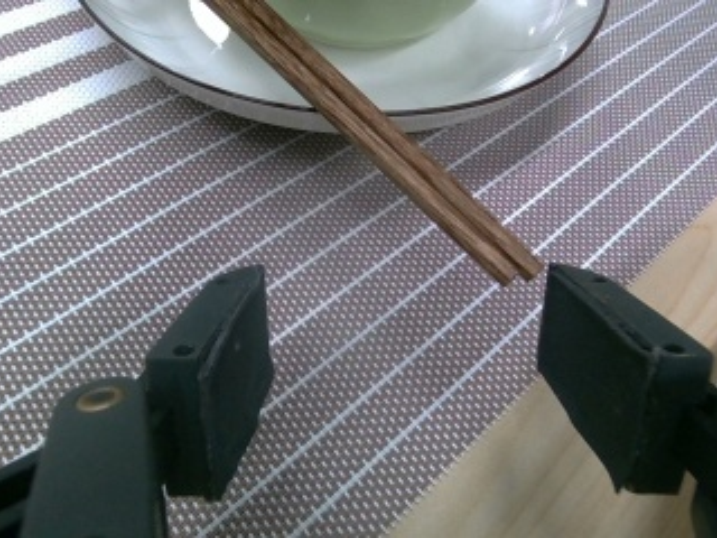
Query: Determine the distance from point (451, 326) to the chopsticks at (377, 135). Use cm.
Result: Around 5.5 centimeters.
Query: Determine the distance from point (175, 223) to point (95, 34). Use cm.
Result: Around 8.7 centimeters.
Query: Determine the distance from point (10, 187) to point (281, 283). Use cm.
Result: Around 8.4 centimeters.
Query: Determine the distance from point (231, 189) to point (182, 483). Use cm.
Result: Around 9.5 centimeters.
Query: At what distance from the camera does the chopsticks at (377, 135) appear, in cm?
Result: Around 11.5 centimeters.
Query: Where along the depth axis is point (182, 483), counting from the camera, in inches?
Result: Around 2.7 inches.
